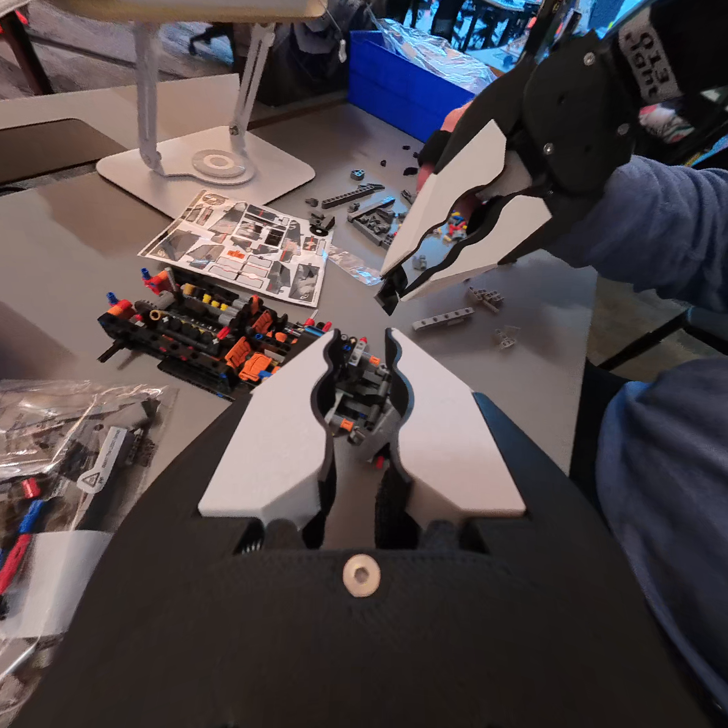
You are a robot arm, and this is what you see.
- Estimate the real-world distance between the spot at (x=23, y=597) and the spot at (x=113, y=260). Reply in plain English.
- Taking depth into account, the spot at (x=23, y=597) and the spot at (x=113, y=260) are 0.259 metres apart.
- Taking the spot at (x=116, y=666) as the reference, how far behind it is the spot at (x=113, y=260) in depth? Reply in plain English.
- The distance from the camera to the spot at (x=113, y=260) exceeds that to the spot at (x=116, y=666) by 0.241 metres.
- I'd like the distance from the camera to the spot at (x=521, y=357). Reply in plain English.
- Relative to the camera, the spot at (x=521, y=357) sits at a depth of 0.339 metres.
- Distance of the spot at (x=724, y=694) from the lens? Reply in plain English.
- The photo places the spot at (x=724, y=694) at a depth of 0.245 metres.
